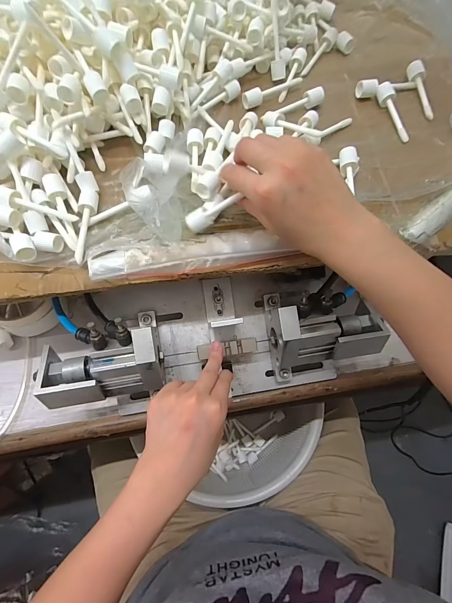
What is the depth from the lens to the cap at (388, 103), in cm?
37.8
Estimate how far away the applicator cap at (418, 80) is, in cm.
38.7
